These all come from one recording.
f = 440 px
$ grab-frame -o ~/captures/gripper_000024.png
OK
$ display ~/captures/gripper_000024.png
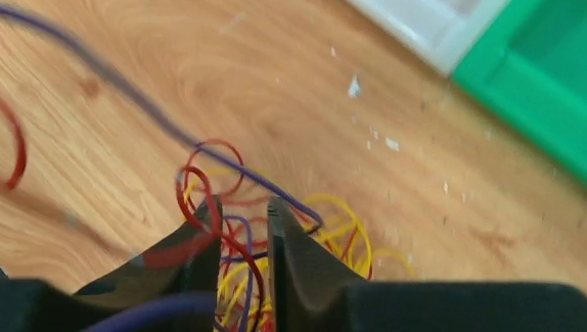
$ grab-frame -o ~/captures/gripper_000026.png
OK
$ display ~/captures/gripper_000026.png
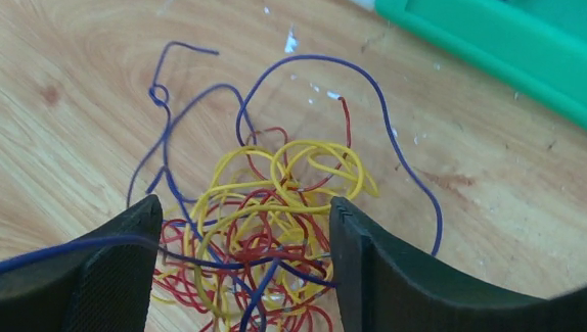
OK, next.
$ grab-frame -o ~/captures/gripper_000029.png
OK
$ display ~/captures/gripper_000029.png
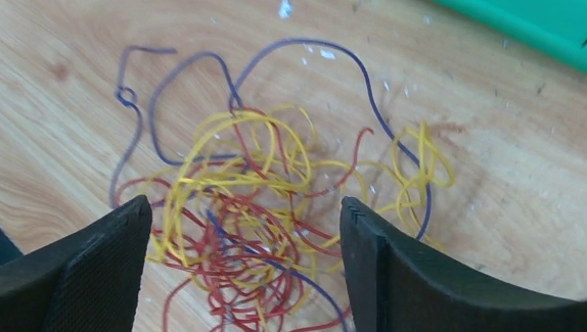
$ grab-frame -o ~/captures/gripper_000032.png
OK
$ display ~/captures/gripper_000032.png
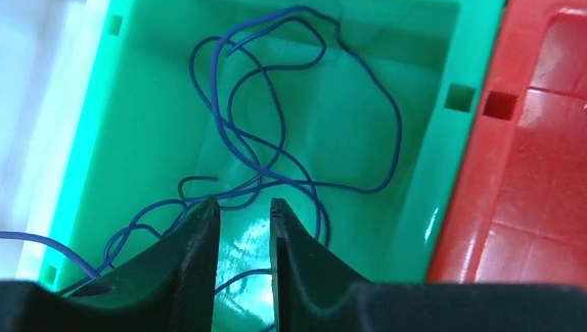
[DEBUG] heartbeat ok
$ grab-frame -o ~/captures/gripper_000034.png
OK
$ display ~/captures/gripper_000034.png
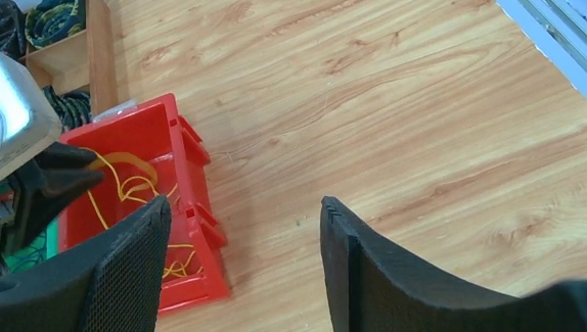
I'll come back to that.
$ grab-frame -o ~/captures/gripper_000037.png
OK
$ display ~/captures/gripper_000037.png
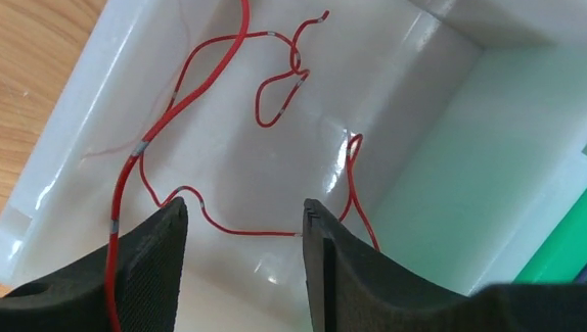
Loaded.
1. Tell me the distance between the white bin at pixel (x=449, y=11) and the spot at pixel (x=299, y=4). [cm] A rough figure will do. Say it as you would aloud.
five centimetres
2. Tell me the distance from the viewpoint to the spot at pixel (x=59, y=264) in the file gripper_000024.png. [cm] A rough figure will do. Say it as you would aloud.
twenty-five centimetres
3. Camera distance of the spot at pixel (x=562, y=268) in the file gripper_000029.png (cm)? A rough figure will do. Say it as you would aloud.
twenty centimetres
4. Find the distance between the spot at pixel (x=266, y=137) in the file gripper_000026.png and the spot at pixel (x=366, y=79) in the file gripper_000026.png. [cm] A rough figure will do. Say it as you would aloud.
six centimetres
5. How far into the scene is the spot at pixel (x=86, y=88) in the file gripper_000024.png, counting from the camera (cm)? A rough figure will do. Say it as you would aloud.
twenty-nine centimetres
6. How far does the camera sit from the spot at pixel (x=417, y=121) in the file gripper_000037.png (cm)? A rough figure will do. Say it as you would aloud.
eighteen centimetres
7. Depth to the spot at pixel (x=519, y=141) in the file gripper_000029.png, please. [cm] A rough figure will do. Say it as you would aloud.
twenty-one centimetres
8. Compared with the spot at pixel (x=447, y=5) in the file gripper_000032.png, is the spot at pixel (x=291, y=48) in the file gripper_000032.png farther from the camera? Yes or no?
yes
